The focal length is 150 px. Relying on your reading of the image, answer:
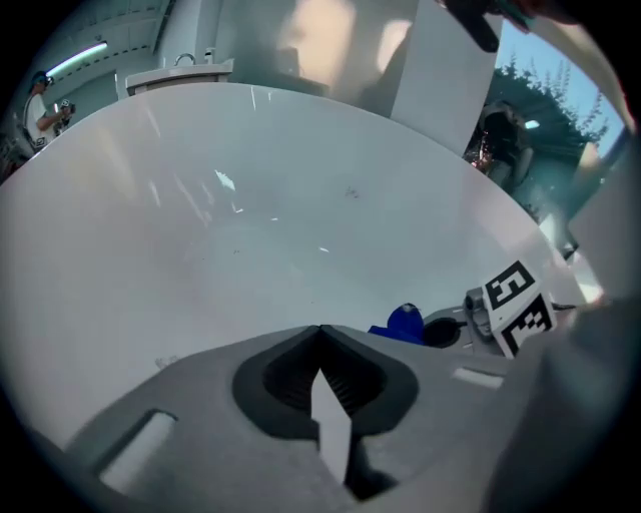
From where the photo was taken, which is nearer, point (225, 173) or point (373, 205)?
point (373, 205)

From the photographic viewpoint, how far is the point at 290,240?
52.0 centimetres

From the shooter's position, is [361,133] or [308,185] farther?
[308,185]

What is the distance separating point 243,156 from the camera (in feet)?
1.455

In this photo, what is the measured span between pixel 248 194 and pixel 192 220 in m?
0.228

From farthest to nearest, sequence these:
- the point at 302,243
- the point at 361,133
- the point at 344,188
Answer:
the point at 302,243 → the point at 344,188 → the point at 361,133

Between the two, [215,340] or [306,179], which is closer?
[215,340]

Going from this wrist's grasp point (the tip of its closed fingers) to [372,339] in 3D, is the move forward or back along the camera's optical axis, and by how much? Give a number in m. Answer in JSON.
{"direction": "back", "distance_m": 0.031}

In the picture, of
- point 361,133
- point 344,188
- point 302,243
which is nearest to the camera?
point 361,133

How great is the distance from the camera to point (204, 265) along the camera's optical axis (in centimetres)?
43.1

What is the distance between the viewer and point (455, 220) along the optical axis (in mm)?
280

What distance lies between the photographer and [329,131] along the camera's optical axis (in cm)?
34.5

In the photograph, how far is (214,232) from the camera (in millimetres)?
494

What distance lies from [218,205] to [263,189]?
0.605 feet

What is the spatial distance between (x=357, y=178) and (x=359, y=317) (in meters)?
0.386

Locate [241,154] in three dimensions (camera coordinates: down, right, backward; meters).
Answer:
(-0.351, -0.276, -0.439)

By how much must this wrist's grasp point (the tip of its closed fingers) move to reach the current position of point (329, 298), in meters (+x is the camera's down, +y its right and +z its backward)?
(0.075, 0.017, -0.323)

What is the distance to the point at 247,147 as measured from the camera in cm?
43.0

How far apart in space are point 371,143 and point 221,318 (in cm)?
60.0

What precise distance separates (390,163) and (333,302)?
39.9 cm

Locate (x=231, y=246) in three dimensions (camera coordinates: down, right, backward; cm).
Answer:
(-2.7, -31.2, -48.6)

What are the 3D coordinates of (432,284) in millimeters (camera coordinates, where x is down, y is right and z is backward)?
(80, 303, -353)

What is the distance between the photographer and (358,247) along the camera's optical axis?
1.462 feet

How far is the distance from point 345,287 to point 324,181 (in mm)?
325

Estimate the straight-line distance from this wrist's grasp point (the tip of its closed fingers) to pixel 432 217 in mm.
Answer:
361

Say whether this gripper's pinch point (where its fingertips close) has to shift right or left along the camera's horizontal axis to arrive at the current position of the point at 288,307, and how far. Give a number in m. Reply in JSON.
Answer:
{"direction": "left", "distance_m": 0.097}

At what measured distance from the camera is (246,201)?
525 millimetres
